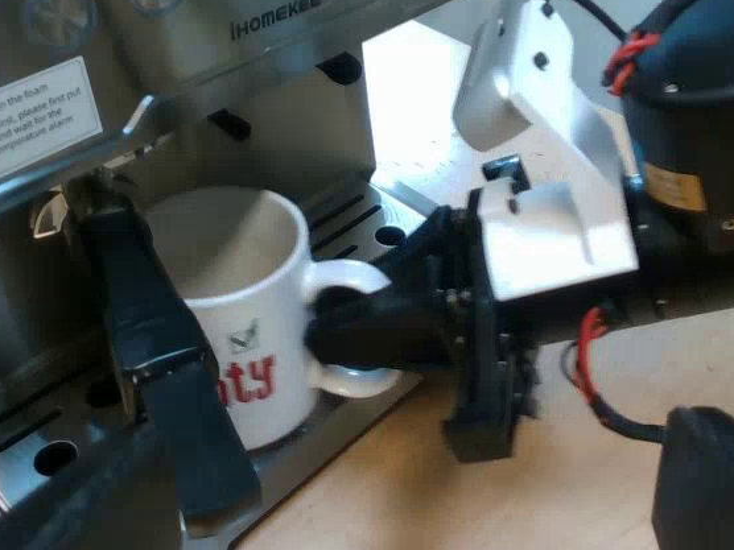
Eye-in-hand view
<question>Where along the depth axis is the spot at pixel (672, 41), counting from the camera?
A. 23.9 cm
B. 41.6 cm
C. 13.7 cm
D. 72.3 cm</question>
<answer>A.</answer>
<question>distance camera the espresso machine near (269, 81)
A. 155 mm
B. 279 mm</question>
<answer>B.</answer>
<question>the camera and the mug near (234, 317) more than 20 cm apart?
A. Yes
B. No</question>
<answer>A.</answer>
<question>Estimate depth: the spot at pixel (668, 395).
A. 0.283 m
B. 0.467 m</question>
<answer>B.</answer>
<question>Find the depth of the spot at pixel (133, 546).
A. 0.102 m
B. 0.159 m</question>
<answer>A.</answer>
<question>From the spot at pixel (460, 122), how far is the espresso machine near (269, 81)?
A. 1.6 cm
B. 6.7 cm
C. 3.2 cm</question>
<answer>B.</answer>
